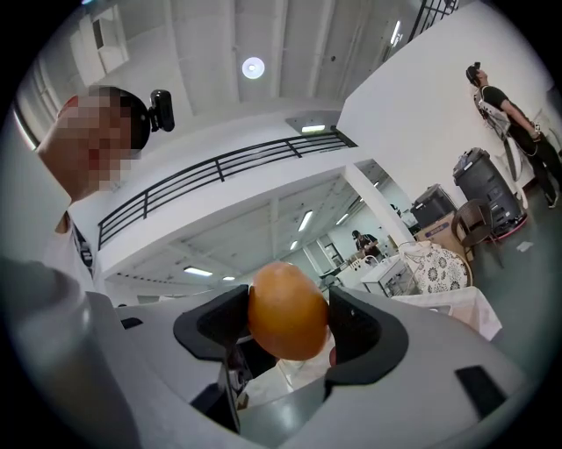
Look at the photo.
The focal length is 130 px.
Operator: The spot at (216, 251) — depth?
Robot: 288.8 cm
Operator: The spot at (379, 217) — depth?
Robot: 193.6 cm
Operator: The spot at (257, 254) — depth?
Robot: 452.0 cm
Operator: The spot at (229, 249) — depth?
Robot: 317.8 cm
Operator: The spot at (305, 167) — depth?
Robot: 200.9 cm
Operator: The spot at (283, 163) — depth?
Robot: 199.0 cm
